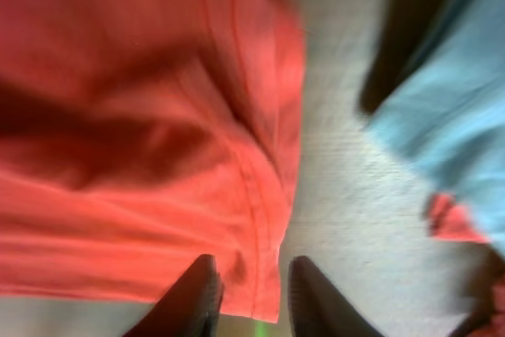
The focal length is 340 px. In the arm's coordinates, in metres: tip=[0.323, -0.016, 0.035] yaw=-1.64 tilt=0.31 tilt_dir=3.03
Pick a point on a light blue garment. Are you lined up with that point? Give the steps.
Light blue garment: at (483, 116)
Spot straight below the gripper: (254, 171)
Gap right in the picture ≈ 0.056 m
Gap up in the picture ≈ 0.040 m
Picture right, in the arm's axes = (cos(yaw), sin(yaw)) = (cos(-1.64), sin(-1.64)) = (-0.069, -0.998)
Picture up, in the arm's axes = (-sin(yaw), cos(yaw)) = (0.998, -0.069)
Move = gap right * picture right + gap up * picture up = 0.056 * (-0.069, -0.998) + 0.040 * (0.998, -0.069) = (0.036, -0.059) m
New position = tip + move = (0.323, -0.016) + (0.036, -0.059) = (0.359, -0.075) m
Distance to move = sqrt(0.036^2 + (-0.059)^2) = 0.069 m
Lined up (within 0.02 m)? 0.069 >= 0.02, so no
